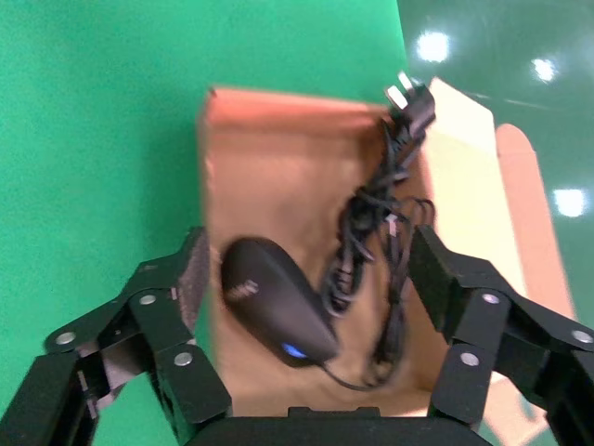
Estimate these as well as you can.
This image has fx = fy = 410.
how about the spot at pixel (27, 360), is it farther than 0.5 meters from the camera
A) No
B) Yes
A
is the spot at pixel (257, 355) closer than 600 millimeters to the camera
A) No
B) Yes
B
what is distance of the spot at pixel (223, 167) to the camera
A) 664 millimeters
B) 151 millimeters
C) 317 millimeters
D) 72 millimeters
C
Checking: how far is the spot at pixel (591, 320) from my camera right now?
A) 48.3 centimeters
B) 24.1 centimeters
A
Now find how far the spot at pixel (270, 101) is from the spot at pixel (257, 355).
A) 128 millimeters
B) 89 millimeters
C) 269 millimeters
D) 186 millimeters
D
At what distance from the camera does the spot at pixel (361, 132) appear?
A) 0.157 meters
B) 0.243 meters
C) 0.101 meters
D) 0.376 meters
D
